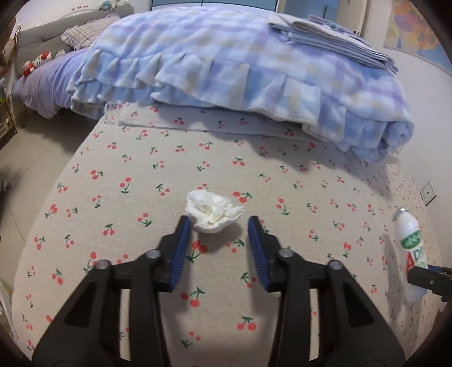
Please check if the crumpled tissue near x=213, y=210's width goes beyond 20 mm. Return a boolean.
true
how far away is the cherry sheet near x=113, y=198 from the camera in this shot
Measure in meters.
about 0.14 m
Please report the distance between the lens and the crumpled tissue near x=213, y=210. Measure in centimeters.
about 12 cm
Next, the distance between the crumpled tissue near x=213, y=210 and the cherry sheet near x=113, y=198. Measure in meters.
about 0.09 m
